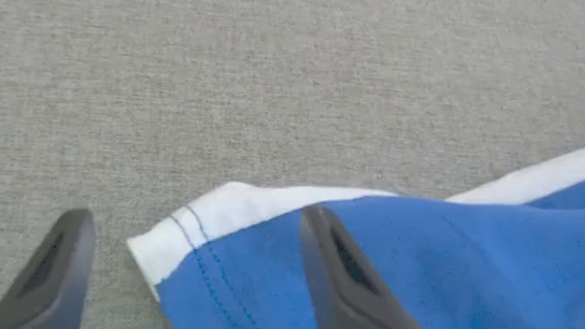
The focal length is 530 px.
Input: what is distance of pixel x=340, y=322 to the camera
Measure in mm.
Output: approximately 87 millimetres
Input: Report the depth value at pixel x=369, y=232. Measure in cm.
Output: approximately 16.1 centimetres
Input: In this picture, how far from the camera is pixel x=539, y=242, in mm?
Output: approximately 181 millimetres
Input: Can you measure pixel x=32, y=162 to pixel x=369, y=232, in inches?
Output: approximately 4.0 inches
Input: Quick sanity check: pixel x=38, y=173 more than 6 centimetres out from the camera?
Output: yes
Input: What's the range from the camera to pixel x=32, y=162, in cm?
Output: approximately 14.8 centimetres
